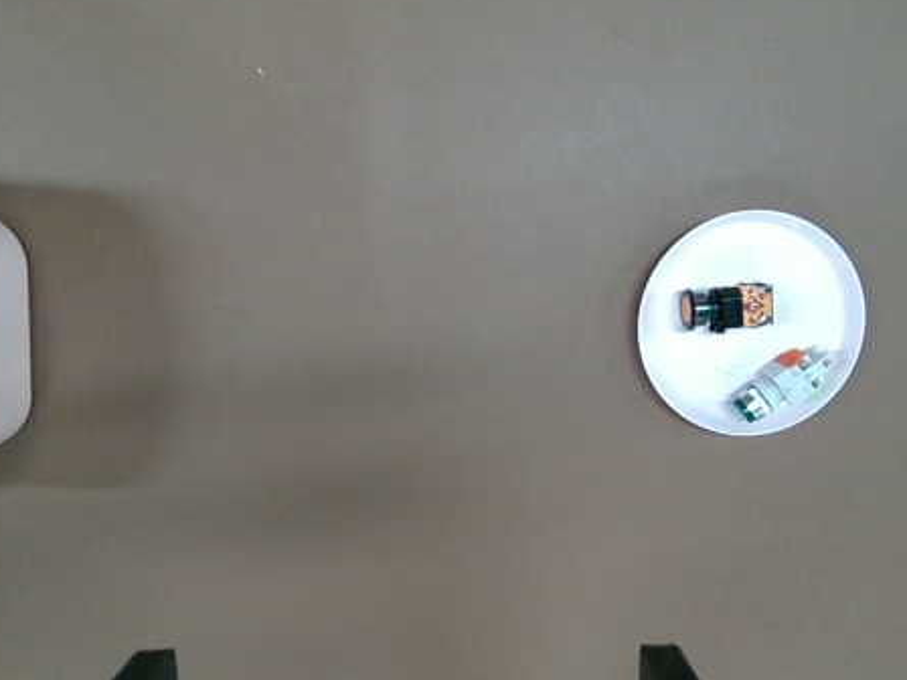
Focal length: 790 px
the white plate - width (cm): 18.6
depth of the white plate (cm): 65.4
